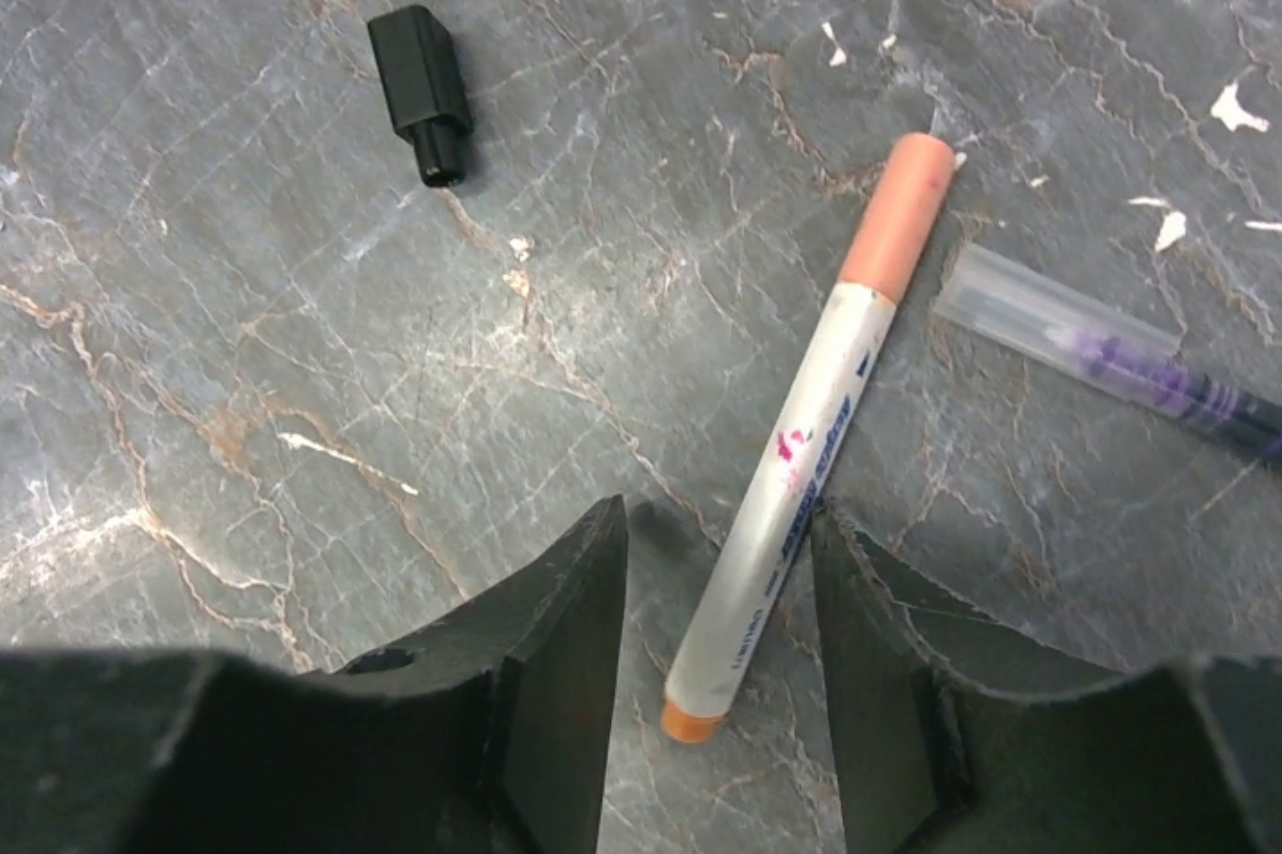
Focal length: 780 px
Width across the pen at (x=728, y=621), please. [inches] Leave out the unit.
0.5
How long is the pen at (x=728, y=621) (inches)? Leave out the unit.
4.9
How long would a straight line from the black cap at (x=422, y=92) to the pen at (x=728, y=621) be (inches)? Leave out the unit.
4.7
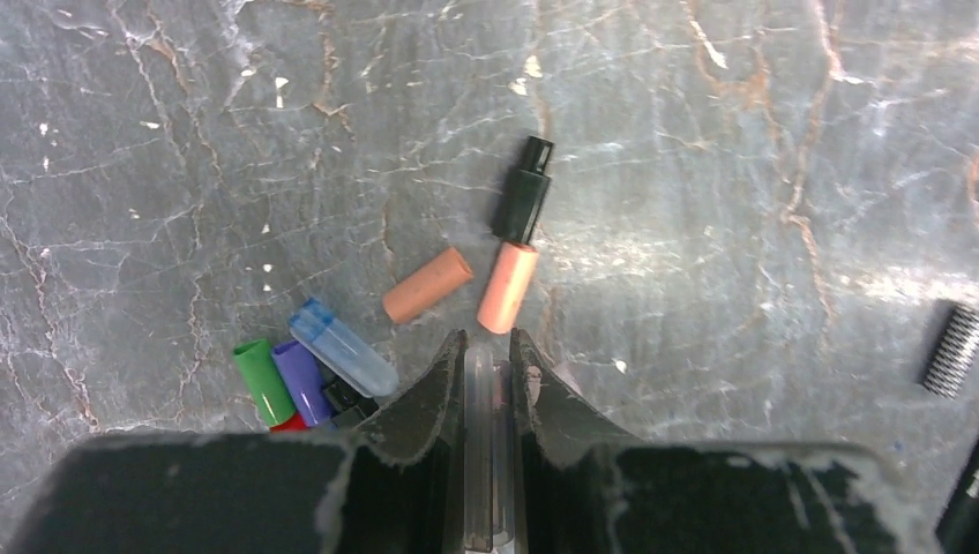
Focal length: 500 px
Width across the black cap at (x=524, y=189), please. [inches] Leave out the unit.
0.5
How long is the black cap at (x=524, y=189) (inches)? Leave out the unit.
1.3
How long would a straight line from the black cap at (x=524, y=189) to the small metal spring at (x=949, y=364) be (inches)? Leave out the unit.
7.0
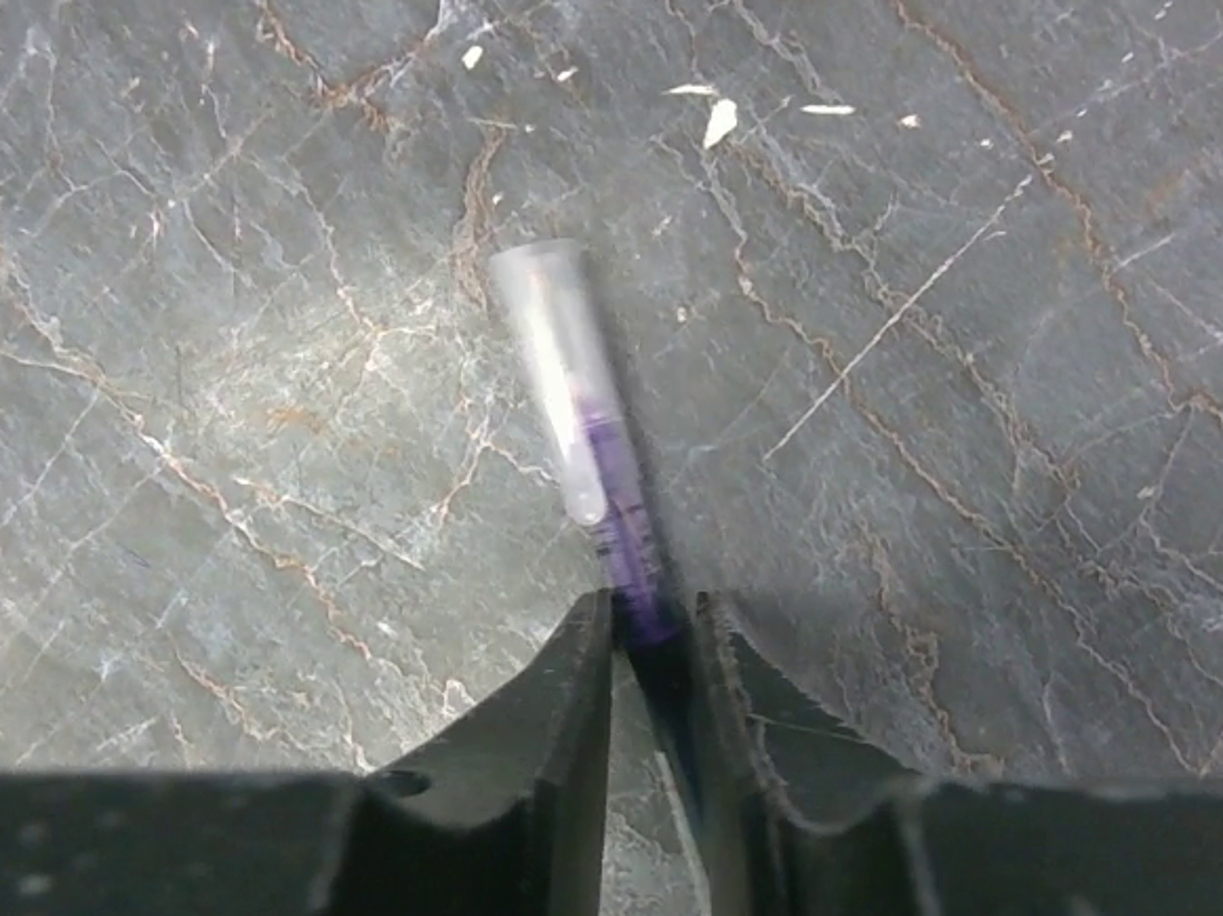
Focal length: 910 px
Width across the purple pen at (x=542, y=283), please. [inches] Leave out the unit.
0.5
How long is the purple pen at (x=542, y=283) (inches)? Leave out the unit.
2.7
